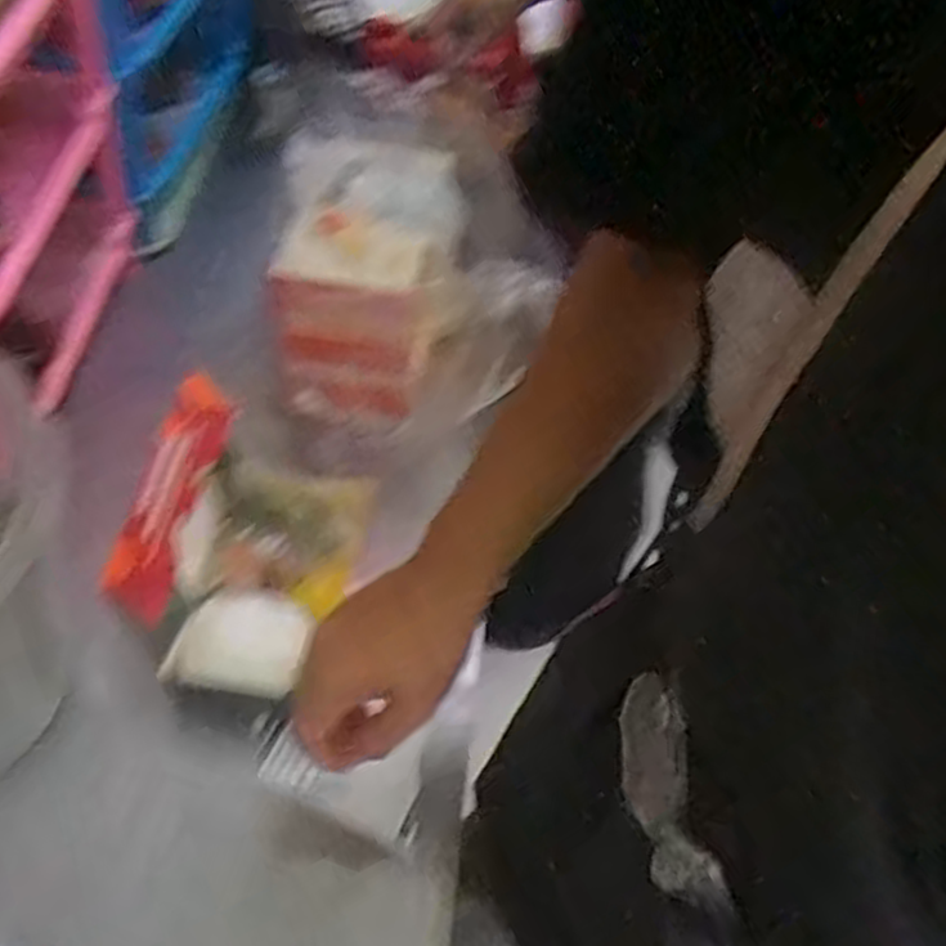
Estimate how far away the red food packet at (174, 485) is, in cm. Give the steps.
Edges: (218, 385), (125, 612)
Actual span ≈ 16.3 cm
Span in pixels = √((218 - 125)² + (612 - 385)²) = 245 px
Focal length ≈ 960 px
Distance from the camera = focal length × actual span / span in pixels = 960 × 16.3 / 245 = 63.9 cm
